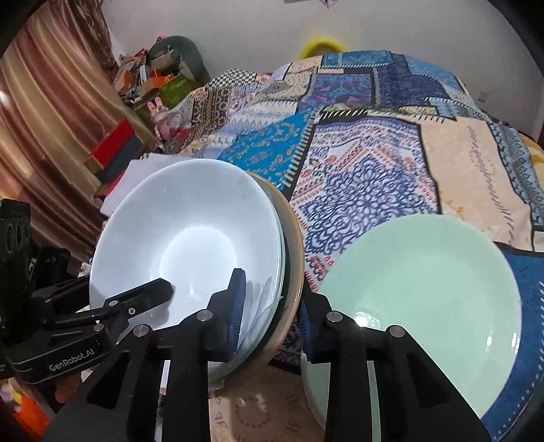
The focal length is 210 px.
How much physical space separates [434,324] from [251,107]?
0.590 meters

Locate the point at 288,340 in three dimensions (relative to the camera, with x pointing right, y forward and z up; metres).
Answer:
(0.019, 0.151, -0.092)

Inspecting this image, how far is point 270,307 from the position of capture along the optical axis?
0.280ft

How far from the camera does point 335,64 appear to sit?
20.80 inches

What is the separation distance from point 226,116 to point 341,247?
80.7cm

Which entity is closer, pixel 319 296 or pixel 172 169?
pixel 319 296

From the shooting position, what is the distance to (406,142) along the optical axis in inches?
8.64

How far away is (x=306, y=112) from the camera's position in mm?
338

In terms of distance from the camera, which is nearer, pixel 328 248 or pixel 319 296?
pixel 319 296

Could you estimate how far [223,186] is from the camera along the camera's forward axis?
0.137 m

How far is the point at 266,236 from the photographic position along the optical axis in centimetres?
11.1

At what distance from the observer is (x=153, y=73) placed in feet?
3.597

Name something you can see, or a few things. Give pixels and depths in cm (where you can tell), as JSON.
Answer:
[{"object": "pale green plate", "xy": [428, 299], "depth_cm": 12.0}, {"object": "tan outer bowl", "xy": [293, 258], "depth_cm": 10.0}, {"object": "curtain", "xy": [51, 136]}]

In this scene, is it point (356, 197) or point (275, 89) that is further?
point (275, 89)

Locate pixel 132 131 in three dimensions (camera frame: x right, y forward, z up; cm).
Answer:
(-67.3, 82.6, 48.0)

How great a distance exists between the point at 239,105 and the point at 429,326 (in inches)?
35.61

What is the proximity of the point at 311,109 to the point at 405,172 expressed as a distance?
22.5cm

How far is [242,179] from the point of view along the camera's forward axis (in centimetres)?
12.2
